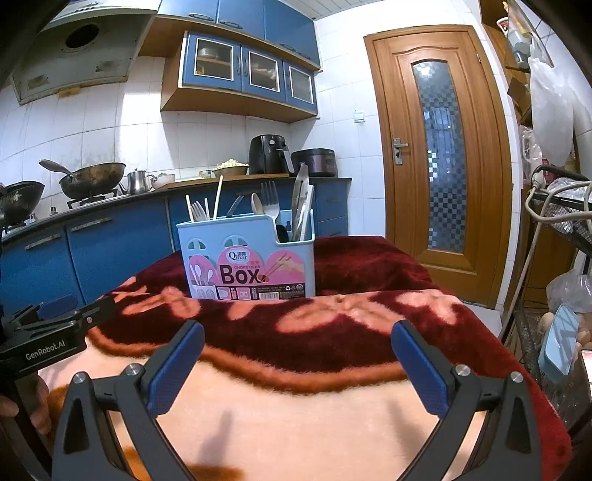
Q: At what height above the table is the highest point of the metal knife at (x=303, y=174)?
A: approx. 16.4 centimetres
